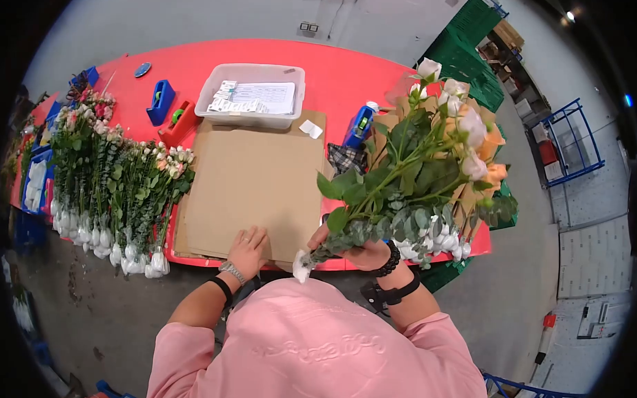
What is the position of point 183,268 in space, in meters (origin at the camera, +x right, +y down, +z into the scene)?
(-0.972, 0.483, 1.240)

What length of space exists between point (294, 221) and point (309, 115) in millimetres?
476

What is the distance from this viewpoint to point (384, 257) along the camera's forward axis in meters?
0.349

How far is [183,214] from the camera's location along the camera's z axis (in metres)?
0.653

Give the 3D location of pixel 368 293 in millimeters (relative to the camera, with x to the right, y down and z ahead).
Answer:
(106, 200, 413)

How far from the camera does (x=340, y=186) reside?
0.278 meters

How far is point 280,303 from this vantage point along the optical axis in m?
0.341

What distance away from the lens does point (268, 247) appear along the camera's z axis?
603 millimetres

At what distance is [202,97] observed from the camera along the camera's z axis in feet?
2.196

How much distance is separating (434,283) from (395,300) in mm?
1450

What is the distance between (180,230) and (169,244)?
0.081 m

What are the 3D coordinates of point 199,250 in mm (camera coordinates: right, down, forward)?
(-412, 172, 635)

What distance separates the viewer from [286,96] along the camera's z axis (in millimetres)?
818

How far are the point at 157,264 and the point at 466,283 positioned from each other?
97.54 inches

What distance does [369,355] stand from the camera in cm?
21.1

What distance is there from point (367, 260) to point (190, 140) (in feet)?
2.727

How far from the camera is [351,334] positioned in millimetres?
252

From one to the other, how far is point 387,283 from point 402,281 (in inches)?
1.23
